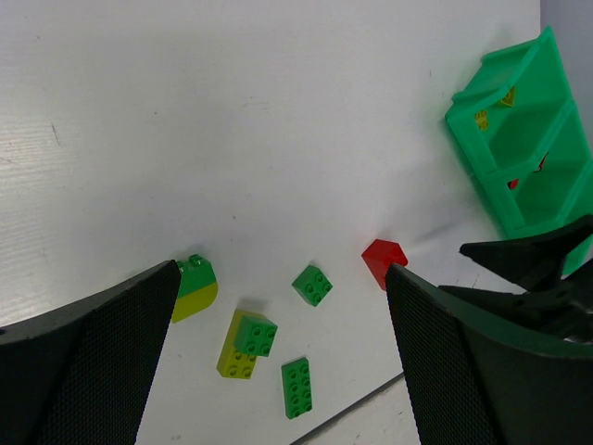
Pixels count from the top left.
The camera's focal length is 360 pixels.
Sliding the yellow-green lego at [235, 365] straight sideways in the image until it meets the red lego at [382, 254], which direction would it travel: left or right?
right
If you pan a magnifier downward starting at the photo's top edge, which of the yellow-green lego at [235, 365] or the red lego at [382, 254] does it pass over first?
the red lego
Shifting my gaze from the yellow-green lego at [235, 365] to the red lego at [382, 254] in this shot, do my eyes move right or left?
right
